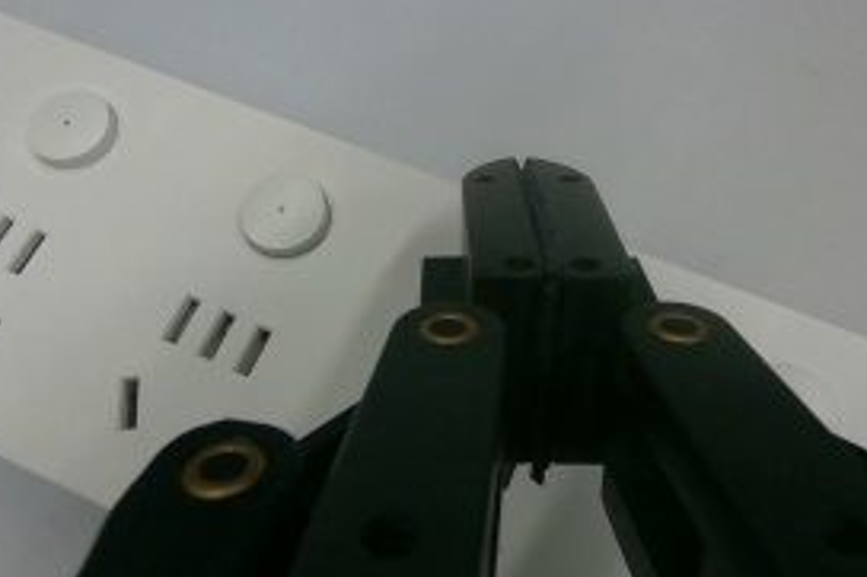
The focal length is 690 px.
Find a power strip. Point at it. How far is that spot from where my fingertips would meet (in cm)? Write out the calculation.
Where the fingertips would meet: pixel (505, 225), depth ~ 10.8 cm
Power strip: pixel (109, 262), depth ~ 11.4 cm
Forward = object depth - fingertip depth = 11.4 - 10.8 = 0.6 cm
Right of the fingertips ~ -6.5 cm
Down from the fingertips ~ 0.6 cm
Straight-line distance = sqrt(forward**2 + right**2 + down**2) = sqrt(0.6**2 + (-6.5)**2 + 0.6**2) = 6.6 cm
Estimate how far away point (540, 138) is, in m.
0.159
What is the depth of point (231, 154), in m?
0.122
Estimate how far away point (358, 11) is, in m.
0.172
